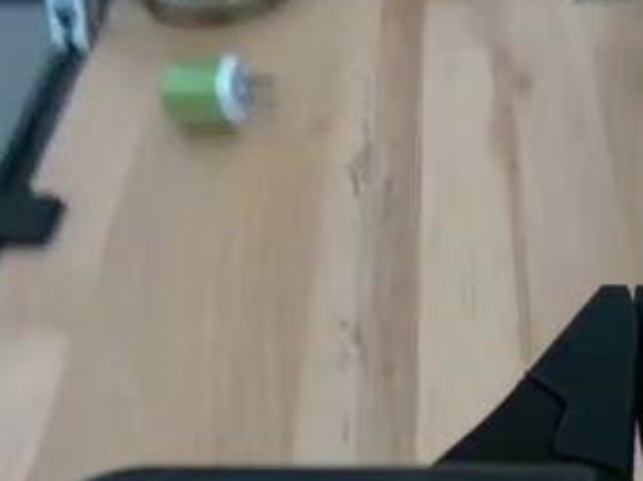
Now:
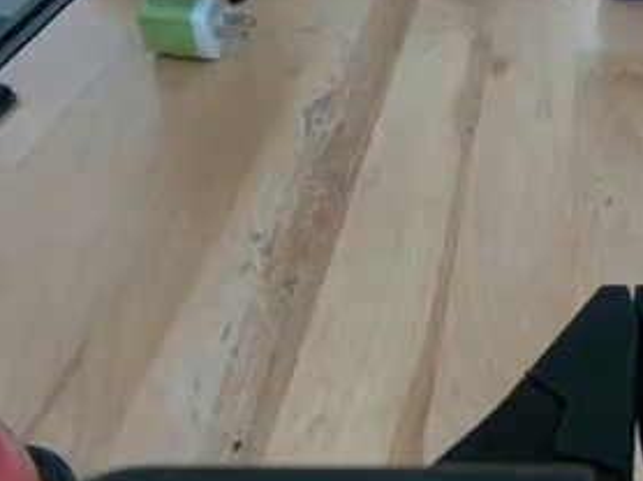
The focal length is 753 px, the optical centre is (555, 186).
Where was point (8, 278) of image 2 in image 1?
[126, 410]
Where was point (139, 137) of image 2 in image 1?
[198, 229]
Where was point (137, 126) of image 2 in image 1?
[192, 216]
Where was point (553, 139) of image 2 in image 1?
[594, 162]
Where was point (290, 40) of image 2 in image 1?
[311, 86]
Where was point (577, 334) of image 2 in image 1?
on the gripper
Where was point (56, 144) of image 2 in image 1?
[121, 252]
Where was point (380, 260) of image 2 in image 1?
[464, 329]
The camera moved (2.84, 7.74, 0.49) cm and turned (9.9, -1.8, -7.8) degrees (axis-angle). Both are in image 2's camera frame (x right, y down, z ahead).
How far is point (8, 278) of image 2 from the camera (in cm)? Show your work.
Match in image 1: (126, 410)
Lens distortion: too large to triangulate
Depth: about 26.7 cm
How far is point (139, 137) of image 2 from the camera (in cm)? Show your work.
Match in image 1: (198, 229)
Lens distortion: small
With the camera's turn undone = (198, 229) rotated by (-9.9, 1.8, 7.8) degrees = (209, 312)
Shift in y = 312 - 137 = 175 px
Pixels from centre = 312 - 186 = 126 px
Depth = (focal length * move down - pixels from centre * move ahead) / shift = (753 * 7.74 - 126 * 0.49) / 175 = (5828.22 - 61.74) / 175 = 5766.48 / 175 = 33.0 cm
